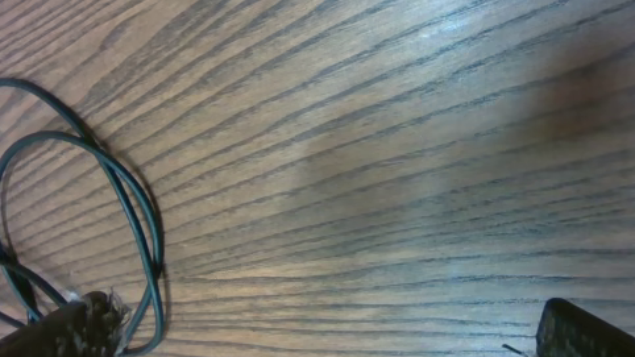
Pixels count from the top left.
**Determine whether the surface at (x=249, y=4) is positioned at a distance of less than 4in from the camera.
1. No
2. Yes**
1

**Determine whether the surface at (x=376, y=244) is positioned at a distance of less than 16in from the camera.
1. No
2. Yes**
2

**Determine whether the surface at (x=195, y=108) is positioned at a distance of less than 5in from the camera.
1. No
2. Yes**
1

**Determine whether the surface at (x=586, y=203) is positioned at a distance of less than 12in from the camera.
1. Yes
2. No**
1

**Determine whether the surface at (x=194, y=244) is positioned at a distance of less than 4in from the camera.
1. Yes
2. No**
2

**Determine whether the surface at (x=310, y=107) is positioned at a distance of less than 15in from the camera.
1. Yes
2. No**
1

